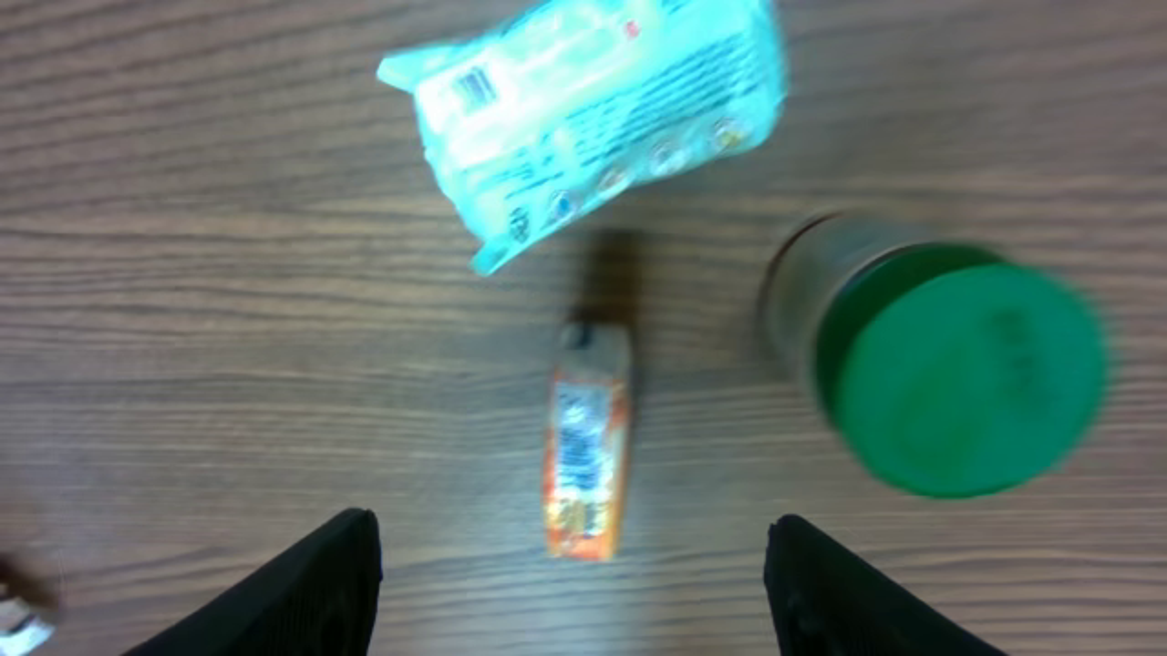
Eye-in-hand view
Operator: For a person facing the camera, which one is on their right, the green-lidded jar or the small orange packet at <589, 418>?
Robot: The small orange packet.
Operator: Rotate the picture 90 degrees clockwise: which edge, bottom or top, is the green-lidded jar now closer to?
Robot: Bottom.
